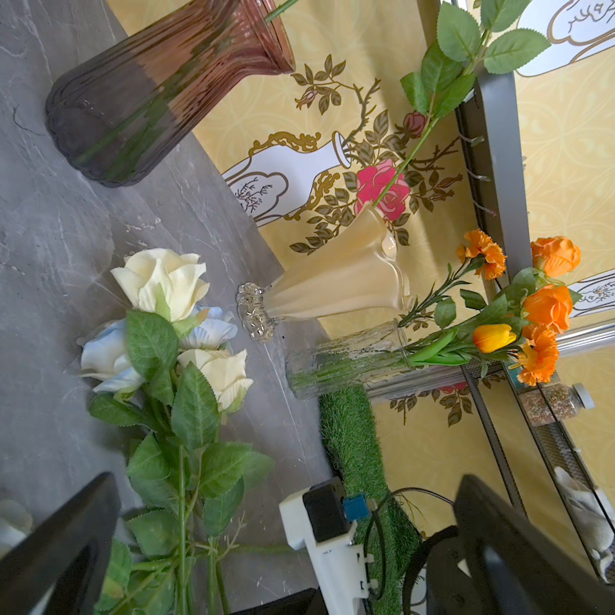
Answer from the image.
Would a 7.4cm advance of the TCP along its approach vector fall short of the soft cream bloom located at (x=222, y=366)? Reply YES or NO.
YES
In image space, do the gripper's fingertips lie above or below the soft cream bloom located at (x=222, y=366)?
below
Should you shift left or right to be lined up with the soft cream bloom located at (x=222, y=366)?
left
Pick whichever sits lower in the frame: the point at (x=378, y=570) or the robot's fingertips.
the point at (x=378, y=570)
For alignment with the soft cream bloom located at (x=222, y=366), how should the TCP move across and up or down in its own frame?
left: 5.2cm, down: 9.8cm
